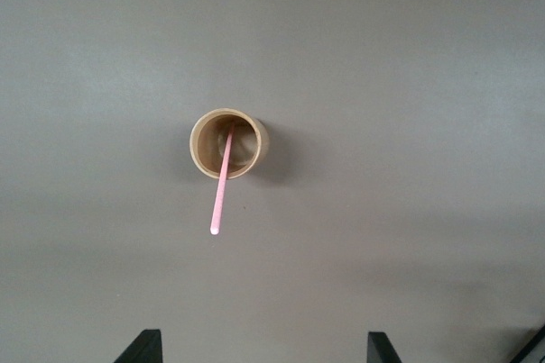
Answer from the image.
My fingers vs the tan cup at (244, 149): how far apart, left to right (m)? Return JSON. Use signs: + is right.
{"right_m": -0.055}
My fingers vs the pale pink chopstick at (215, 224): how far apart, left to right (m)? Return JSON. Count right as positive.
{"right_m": -0.061}
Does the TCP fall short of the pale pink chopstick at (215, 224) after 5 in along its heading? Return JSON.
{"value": true}
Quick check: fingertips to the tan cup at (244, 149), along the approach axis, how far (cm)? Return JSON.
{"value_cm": 36.6}
